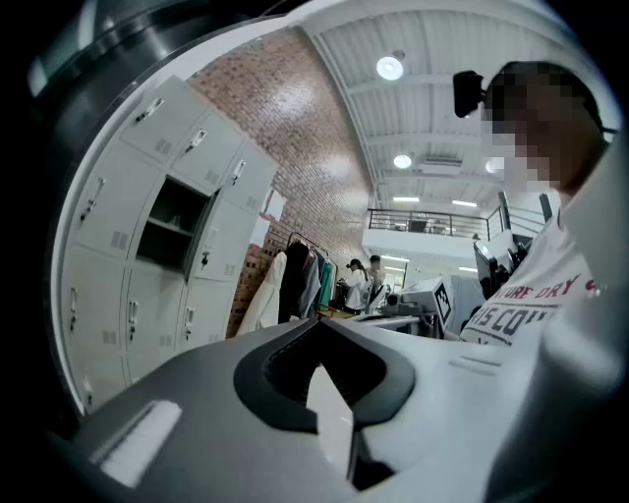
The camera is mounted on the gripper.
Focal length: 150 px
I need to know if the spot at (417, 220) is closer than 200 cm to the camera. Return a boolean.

False

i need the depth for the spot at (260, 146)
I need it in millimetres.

Roughly 1325 mm

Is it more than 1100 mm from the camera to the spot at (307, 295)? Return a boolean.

True

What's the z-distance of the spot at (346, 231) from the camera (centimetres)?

Roughly 368.9 cm

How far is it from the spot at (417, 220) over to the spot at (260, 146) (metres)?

Roughly 5.411 m

